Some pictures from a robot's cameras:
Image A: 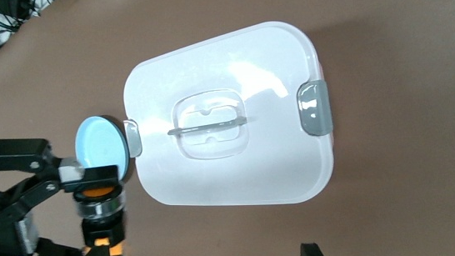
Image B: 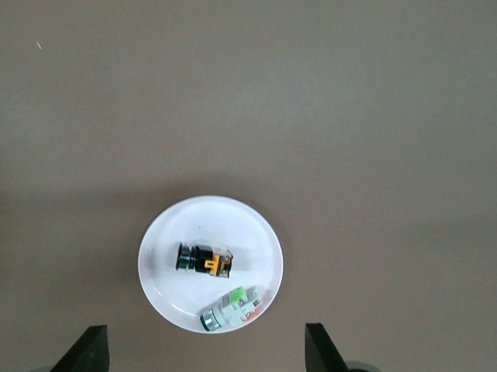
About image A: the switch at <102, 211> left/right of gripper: Left.
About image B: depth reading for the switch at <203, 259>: 15.8 inches.
